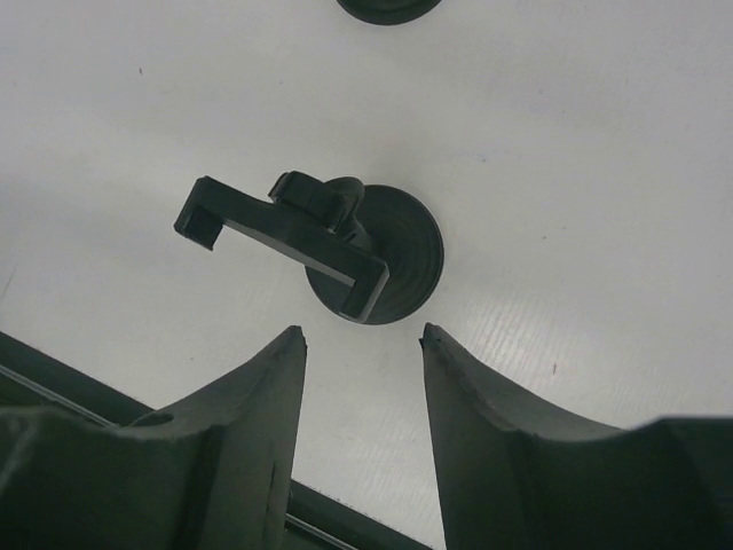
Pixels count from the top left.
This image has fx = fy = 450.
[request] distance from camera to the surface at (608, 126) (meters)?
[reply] 0.349 meters
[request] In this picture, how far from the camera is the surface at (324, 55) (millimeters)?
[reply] 383 millimeters
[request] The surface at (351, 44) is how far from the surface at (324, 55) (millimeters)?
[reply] 24 millimeters
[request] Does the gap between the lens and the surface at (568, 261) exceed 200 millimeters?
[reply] Yes
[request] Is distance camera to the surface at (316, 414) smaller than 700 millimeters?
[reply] Yes
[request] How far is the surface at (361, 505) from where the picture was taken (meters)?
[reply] 0.359 meters
